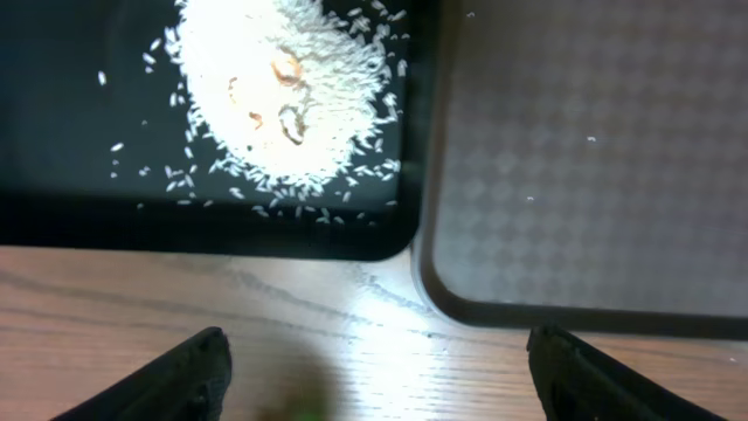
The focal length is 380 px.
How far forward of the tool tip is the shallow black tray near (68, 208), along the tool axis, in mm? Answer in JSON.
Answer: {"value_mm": 133}
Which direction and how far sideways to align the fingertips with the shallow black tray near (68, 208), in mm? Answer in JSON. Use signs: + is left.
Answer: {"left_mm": 186}
